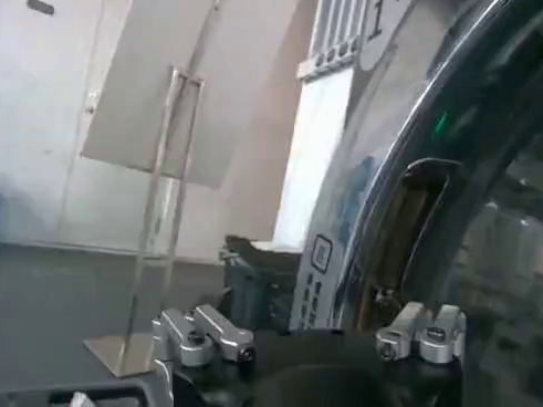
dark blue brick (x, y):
Dark blue brick not visible
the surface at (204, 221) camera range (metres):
3.13
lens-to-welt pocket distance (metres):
No welt pocket in view
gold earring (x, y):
Gold earring not visible
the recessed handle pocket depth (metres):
0.20
